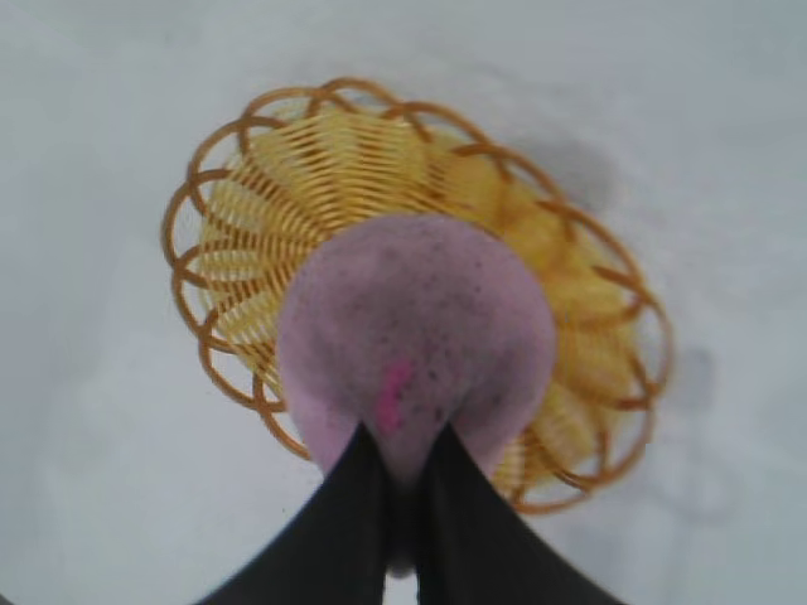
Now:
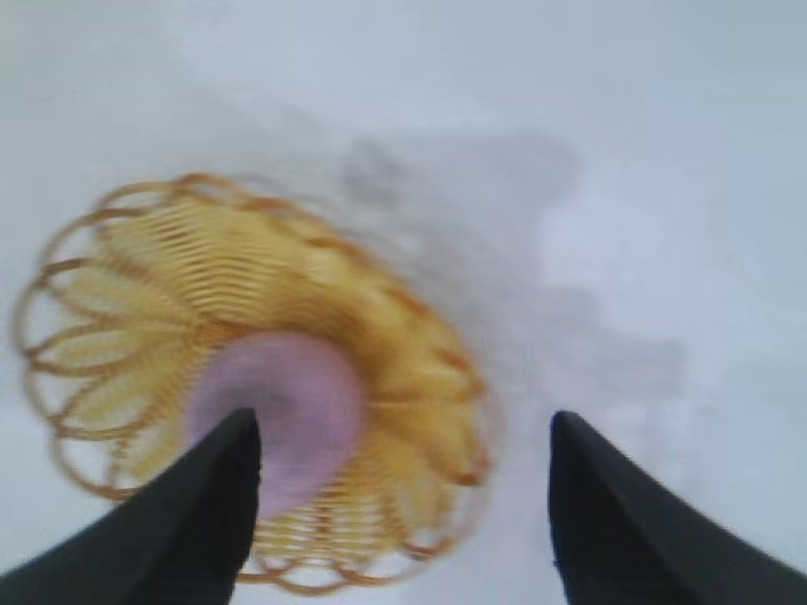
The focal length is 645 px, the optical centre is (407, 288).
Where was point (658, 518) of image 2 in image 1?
on the gripper
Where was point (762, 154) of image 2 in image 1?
out of view
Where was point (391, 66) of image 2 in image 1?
out of view
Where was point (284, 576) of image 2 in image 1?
hidden
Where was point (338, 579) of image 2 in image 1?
hidden
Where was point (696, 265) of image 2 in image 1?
out of view
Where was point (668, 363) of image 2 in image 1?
out of view
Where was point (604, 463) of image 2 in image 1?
on the gripper
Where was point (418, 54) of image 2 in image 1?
out of view
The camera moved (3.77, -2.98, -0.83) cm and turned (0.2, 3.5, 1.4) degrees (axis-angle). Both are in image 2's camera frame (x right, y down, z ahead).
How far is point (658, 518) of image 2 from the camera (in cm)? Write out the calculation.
In image 1: it moves with the camera, so can't triangulate
Depth ~ 8.5 cm
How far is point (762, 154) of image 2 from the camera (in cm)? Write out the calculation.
In image 1: out of view, so can't triangulate
Depth ~ 21.6 cm
